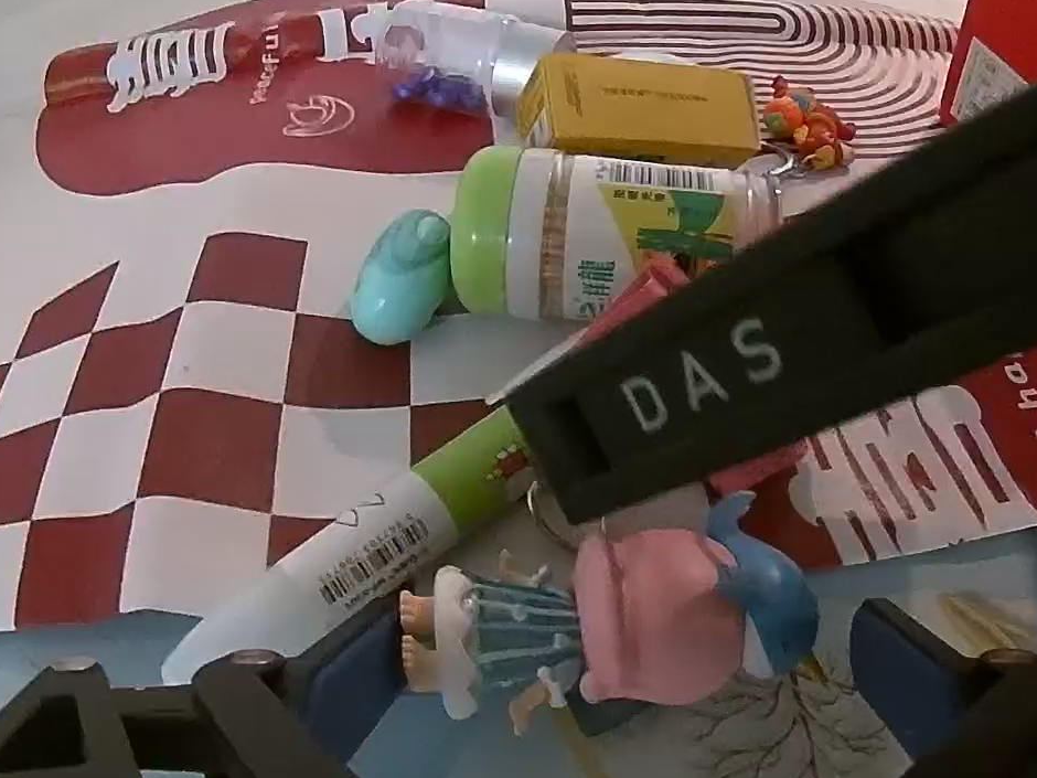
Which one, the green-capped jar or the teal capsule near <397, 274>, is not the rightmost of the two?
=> the teal capsule
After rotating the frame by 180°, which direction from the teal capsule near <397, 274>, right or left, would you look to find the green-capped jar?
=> left
